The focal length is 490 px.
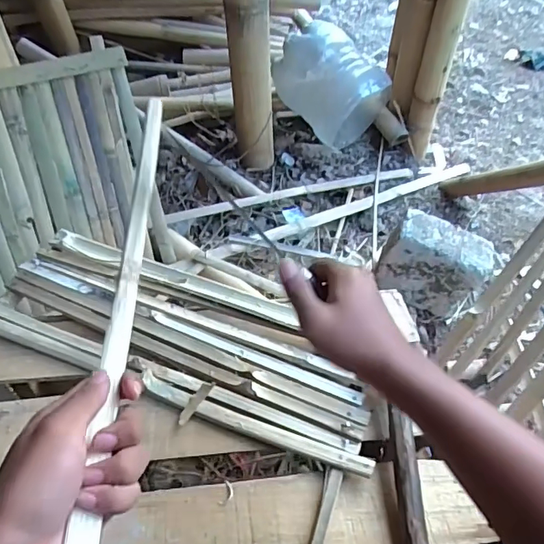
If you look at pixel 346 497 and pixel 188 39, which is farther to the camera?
pixel 188 39

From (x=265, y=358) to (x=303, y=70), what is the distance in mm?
985

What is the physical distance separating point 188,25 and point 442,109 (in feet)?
3.01

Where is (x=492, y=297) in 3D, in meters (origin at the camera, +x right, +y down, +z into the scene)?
(0.412, 0.047, 0.909)

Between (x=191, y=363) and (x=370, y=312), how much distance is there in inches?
11.14

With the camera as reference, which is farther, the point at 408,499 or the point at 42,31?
the point at 42,31

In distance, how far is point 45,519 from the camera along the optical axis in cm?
27.1

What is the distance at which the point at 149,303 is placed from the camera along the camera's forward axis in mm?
662

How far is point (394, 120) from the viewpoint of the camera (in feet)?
4.50

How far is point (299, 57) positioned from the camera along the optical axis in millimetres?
1318

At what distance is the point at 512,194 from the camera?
1.38 m

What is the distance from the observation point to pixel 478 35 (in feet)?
6.71

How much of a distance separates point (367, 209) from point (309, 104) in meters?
0.35

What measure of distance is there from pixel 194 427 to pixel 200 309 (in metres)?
0.17

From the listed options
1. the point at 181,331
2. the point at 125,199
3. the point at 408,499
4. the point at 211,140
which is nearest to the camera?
the point at 408,499

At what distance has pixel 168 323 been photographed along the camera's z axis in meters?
0.65

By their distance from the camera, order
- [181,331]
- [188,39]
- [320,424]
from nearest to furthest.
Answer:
1. [320,424]
2. [181,331]
3. [188,39]

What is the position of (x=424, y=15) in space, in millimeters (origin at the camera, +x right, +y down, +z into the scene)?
(384, -647, 1229)

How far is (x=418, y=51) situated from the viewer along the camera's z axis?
1.27m

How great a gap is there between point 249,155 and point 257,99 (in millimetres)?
164

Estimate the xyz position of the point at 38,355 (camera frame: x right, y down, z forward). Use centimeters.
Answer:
(-29.7, 10.6, 61.8)

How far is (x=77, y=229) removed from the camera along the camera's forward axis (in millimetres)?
973
